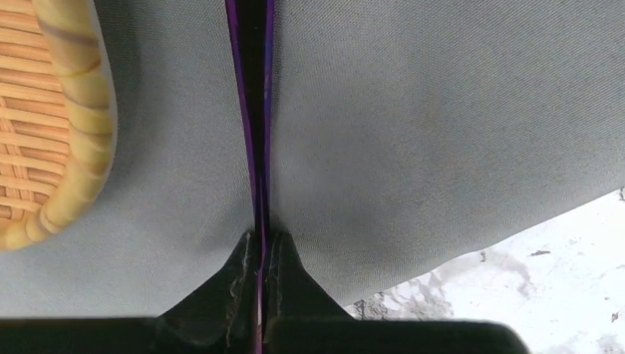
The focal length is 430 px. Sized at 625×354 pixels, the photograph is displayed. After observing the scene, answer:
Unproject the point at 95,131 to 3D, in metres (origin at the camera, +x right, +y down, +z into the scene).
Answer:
(-0.050, -0.011, 0.097)

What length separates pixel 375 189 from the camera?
5.44 inches

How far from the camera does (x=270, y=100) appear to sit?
119 millimetres

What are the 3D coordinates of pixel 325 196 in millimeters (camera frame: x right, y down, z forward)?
(4, 7, 141)

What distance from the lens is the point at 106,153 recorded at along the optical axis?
102 millimetres

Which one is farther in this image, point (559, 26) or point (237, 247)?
point (237, 247)

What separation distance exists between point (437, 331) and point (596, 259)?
15.7cm

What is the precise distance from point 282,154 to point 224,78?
0.093ft

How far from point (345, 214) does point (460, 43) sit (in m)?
0.064

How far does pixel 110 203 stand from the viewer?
144mm

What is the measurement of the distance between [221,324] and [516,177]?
96mm

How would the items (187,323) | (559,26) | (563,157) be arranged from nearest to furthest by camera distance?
1. (187,323)
2. (559,26)
3. (563,157)

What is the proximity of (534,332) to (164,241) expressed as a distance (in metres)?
0.160

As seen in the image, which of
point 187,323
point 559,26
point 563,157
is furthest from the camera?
point 563,157

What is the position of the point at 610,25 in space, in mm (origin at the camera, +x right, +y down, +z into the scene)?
(68, -34, 102)

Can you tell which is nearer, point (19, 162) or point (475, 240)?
point (19, 162)

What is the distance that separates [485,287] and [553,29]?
4.10 inches

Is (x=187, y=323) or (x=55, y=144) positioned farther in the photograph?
(x=55, y=144)

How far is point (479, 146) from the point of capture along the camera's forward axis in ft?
0.405

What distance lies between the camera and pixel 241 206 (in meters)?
0.145

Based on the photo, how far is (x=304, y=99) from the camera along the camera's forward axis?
120mm

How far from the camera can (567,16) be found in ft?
0.331

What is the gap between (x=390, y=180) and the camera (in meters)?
0.136
